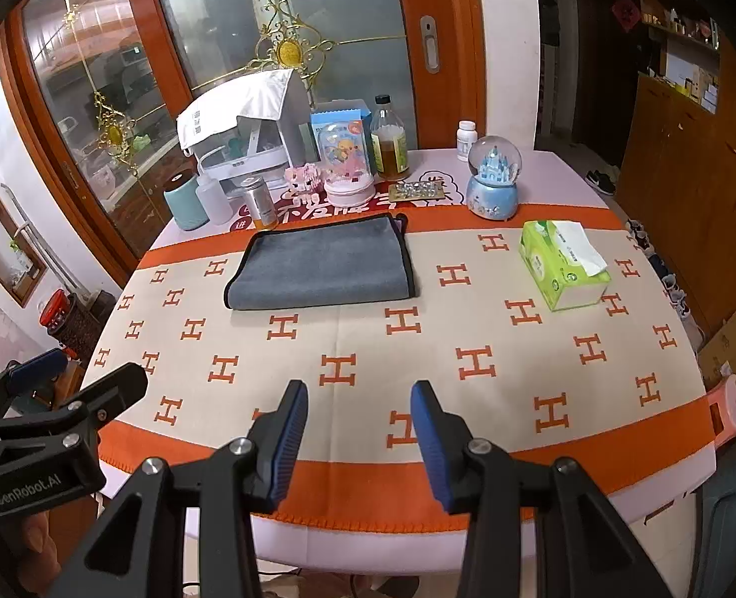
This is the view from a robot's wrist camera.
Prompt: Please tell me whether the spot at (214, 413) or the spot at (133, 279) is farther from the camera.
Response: The spot at (133, 279)

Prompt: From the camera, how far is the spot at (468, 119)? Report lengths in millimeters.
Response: ~692 mm

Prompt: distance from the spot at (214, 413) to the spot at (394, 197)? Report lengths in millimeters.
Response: ~518 mm

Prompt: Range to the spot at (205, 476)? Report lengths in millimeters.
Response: ~63 mm

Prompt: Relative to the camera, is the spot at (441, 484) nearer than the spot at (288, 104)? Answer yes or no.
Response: Yes

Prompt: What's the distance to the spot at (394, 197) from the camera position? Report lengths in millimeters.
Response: ~613 mm

